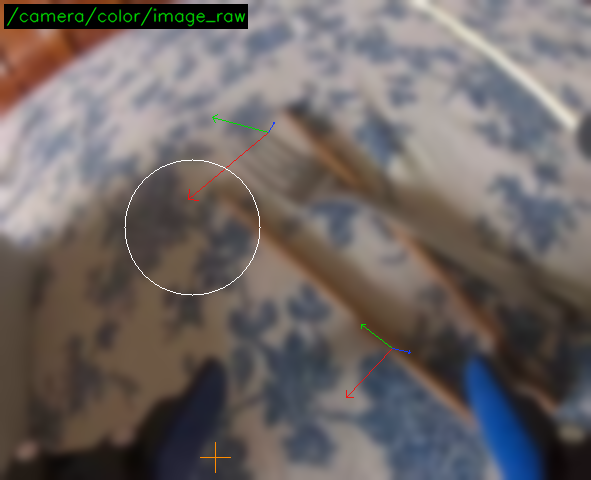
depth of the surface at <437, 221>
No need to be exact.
The camera is separated from the surface at <437, 221> by 146 millimetres.
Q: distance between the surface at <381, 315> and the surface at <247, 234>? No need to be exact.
The Euclidean distance from the surface at <381, 315> to the surface at <247, 234> measures 73 millimetres.
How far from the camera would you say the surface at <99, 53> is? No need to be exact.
From the lens, the surface at <99, 53> is about 453 millimetres away.
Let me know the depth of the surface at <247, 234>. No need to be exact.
From where the picture was taken, the surface at <247, 234> is about 169 millimetres away.
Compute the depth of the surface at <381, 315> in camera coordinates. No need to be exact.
The estimated depth of the surface at <381, 315> from the camera is 130 millimetres.
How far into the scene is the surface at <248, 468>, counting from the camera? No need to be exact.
In camera coordinates, the surface at <248, 468> has a depth of 112 millimetres.
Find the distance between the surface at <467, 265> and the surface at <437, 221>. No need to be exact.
Taking depth into account, the surface at <467, 265> and the surface at <437, 221> are 26 millimetres apart.
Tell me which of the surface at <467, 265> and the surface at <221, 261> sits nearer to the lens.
Between the surface at <467, 265> and the surface at <221, 261>, the lens is nearest to the surface at <467, 265>.
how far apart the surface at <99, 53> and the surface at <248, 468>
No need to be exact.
The surface at <99, 53> and the surface at <248, 468> sit about 579 millimetres from each other.
